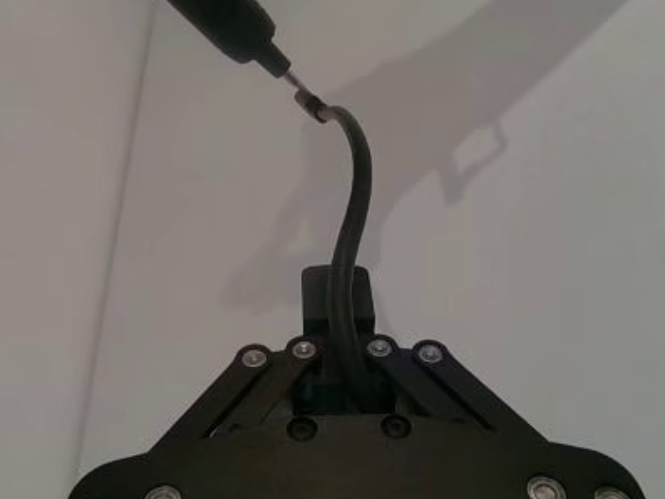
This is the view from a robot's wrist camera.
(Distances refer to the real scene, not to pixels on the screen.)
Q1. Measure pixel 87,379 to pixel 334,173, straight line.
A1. Approx. 12.5 inches.

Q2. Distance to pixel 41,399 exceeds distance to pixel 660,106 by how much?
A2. Approx. 9.1 inches.

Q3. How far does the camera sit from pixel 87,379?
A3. Approx. 23.9 inches.

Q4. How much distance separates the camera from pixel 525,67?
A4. Approx. 15.6 inches.

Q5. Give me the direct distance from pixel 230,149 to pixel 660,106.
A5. Approx. 13.9 inches.

